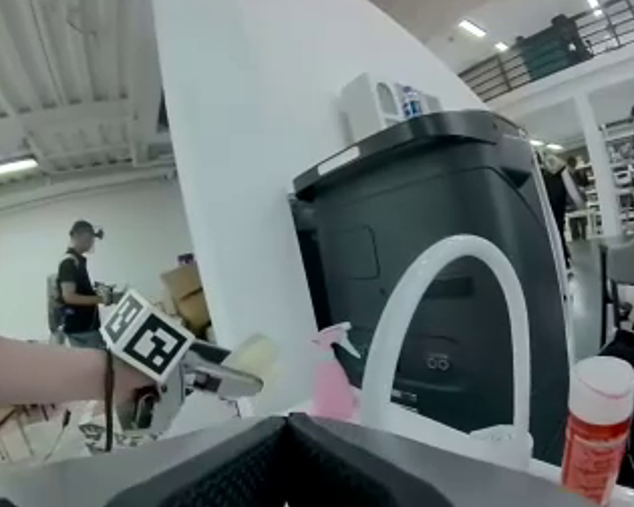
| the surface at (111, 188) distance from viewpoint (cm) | 328.3 |
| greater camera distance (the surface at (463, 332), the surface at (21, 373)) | surface at (463, 332) |
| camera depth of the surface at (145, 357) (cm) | 27.3 |
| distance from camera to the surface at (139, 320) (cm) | 27.1 |
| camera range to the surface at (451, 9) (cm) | 481.8 |
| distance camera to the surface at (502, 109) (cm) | 481.8 |
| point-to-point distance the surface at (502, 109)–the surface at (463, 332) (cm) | 593.2 |
